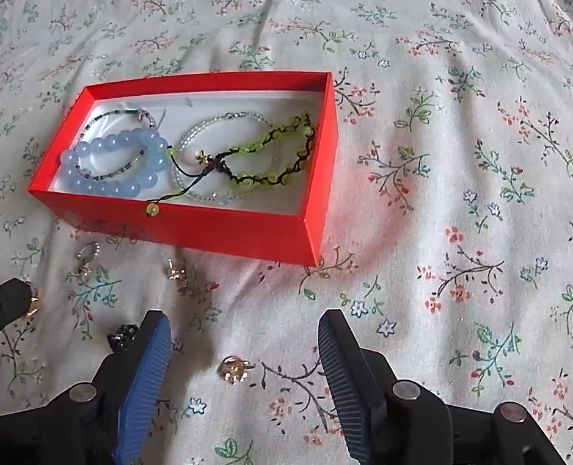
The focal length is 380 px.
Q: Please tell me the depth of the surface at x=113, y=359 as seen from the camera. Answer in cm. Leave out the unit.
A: 8.7
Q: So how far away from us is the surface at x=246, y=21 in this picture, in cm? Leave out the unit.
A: 33.8
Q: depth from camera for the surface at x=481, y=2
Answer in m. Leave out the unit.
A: 0.309
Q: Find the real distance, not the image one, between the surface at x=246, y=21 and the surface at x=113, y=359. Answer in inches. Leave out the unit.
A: 13.9
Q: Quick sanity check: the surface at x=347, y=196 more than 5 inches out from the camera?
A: yes
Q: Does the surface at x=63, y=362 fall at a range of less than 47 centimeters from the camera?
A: yes
